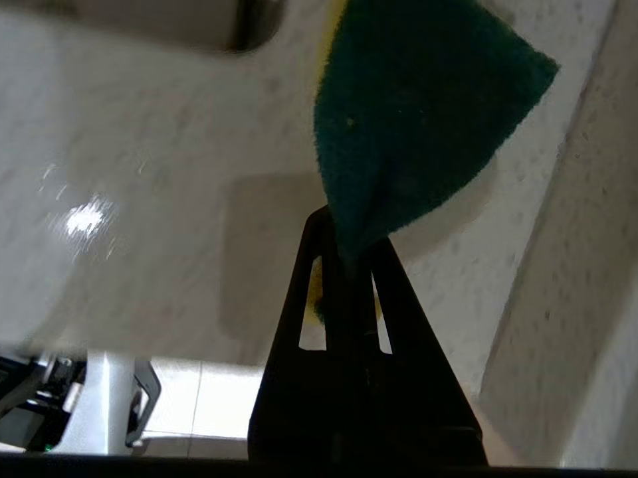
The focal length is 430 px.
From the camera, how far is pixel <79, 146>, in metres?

0.120 metres.

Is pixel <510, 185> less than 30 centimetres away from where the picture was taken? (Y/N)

Y.

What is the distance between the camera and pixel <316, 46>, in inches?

5.1 inches.

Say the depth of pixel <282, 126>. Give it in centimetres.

13.2 centimetres.

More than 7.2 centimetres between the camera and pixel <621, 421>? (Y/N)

Y.

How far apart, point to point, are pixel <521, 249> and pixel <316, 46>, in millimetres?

105 millimetres.

